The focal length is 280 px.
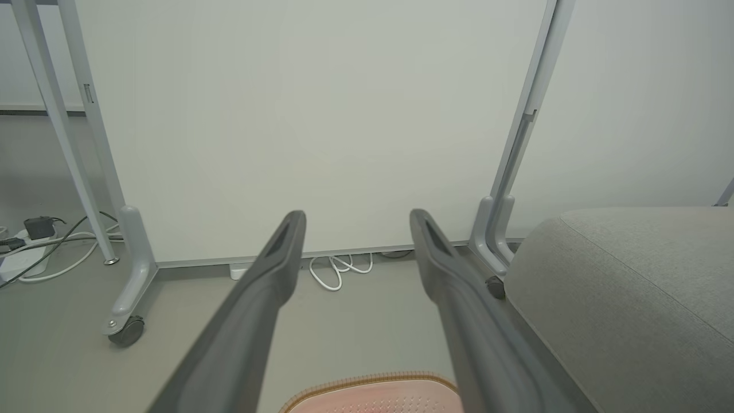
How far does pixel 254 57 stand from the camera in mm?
562

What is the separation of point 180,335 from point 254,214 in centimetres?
31.8

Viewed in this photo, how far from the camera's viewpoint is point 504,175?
2.770 ft

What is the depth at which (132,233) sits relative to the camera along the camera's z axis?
659 millimetres

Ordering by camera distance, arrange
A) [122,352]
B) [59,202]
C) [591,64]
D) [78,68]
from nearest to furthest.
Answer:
[78,68] → [122,352] → [591,64] → [59,202]

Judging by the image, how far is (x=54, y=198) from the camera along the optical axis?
1061 mm

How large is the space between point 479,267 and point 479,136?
0.420 m

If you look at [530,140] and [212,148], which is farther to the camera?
[530,140]

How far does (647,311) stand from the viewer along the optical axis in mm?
380

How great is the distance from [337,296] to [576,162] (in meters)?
0.848

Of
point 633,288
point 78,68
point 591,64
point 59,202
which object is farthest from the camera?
point 59,202

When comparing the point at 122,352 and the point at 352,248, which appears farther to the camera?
the point at 352,248

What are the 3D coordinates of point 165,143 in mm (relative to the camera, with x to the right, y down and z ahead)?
(-437, -118, 596)

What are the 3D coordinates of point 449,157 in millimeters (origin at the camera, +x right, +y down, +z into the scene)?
(229, -111, 770)

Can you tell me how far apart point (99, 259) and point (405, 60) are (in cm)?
104.2

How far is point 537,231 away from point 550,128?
0.369 meters

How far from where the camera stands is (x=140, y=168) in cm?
60.8

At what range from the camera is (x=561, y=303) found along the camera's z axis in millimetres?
511

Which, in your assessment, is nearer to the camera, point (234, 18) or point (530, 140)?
point (234, 18)

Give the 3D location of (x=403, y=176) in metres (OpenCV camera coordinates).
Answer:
(0.100, -0.058, 0.763)

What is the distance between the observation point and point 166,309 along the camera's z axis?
0.681m

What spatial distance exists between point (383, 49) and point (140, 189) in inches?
25.02

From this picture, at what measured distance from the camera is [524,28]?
65.5cm
